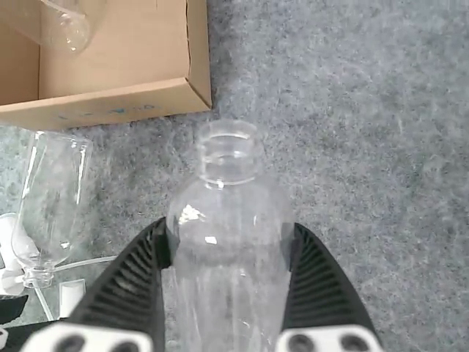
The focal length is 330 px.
Operator: In photo terms, if a rope tied to the bottle seen at (54, 183) is pulled rightwards, does the bottle seen at (54, 183) move away from the centre or toward the centre?
Robot: toward the centre
Operator: If the bottle seen at (54, 183) slid sideways at a constant speed, which way, left or right, would get it out of the photo later?
Robot: right
